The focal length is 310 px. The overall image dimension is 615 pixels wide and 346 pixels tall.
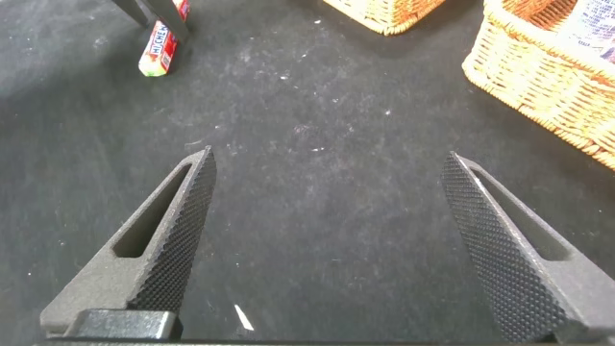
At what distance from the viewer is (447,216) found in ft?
0.758

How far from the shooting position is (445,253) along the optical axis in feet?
0.718

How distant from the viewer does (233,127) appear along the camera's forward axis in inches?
12.15

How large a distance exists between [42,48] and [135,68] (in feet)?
0.586

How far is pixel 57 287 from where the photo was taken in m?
0.258

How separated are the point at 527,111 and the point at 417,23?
15.0 cm

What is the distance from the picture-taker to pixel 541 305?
6.7cm

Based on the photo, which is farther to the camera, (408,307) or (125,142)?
(125,142)

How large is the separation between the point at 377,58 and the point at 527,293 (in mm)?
291

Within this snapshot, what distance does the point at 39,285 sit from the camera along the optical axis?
262 mm

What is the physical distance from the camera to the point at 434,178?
248 mm

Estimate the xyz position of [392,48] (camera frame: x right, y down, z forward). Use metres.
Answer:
(0.090, -0.133, 0.324)

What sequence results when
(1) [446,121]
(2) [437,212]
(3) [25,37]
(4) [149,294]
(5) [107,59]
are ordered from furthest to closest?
1. (3) [25,37]
2. (5) [107,59]
3. (1) [446,121]
4. (2) [437,212]
5. (4) [149,294]

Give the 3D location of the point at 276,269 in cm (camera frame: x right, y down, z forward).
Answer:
(-2.2, 7.0, 23.5)

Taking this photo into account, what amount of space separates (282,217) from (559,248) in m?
0.197

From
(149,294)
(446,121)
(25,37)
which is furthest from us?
(25,37)

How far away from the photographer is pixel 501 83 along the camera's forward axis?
0.862 feet

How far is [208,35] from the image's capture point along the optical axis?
38.8 centimetres

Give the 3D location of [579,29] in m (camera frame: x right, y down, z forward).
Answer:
(0.215, -0.115, 0.243)

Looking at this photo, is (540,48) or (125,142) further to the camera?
(125,142)

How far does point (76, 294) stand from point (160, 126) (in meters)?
0.288

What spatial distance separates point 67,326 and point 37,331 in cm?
25.9

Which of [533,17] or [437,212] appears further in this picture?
[533,17]
